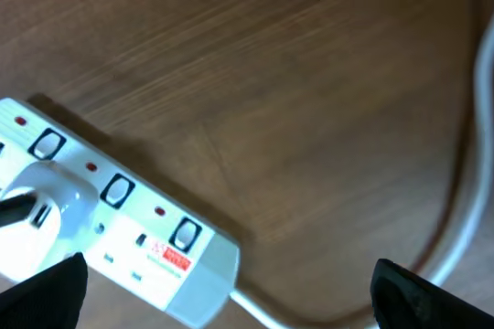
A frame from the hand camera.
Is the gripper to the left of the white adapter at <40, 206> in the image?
nope
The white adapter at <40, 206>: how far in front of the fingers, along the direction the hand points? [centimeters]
6.3 cm
